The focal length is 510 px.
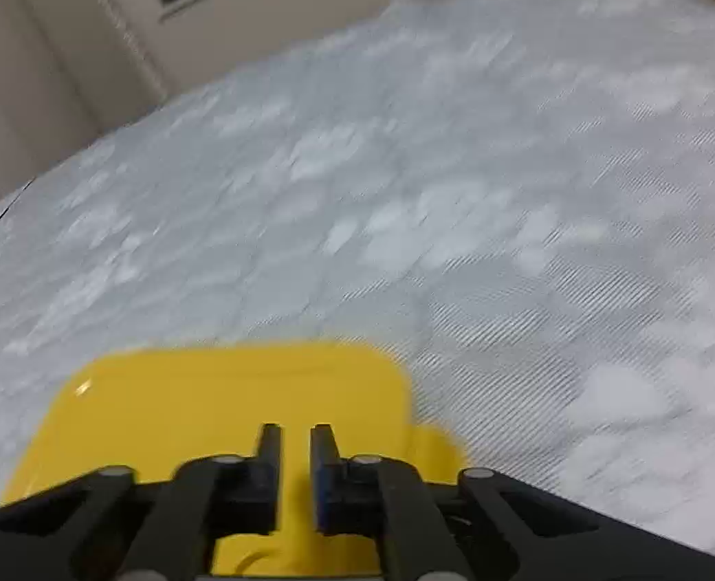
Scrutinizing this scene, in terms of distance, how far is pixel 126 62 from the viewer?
1833 millimetres

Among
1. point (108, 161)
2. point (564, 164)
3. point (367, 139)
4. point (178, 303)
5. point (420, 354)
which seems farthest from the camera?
point (108, 161)

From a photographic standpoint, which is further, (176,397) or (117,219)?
(117,219)

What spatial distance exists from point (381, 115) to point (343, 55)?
0.380 meters

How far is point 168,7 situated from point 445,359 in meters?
2.088

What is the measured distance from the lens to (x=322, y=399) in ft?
0.645

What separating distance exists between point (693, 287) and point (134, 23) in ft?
7.293

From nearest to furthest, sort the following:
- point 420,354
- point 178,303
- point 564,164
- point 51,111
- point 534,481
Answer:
point 534,481 < point 420,354 < point 564,164 < point 178,303 < point 51,111

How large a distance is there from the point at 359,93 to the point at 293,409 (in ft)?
1.874

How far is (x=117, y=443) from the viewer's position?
0.209 meters

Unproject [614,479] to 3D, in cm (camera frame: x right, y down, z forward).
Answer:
(11.4, 7.9, 19.1)

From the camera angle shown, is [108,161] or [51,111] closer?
[108,161]

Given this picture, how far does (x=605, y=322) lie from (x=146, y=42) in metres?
2.176

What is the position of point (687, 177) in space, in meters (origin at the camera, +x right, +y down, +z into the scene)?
(0.245, -0.085, 0.313)

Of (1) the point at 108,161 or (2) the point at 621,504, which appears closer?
(2) the point at 621,504

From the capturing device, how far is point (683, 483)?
0.176 m

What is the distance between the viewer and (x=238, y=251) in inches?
17.88

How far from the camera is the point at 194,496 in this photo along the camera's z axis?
77 millimetres

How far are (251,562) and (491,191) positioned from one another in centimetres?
32.0

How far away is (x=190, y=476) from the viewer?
0.085 metres

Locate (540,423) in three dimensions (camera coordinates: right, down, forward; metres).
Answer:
(0.088, 0.062, 0.227)

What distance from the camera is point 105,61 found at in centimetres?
181.7

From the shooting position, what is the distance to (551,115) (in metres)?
0.441
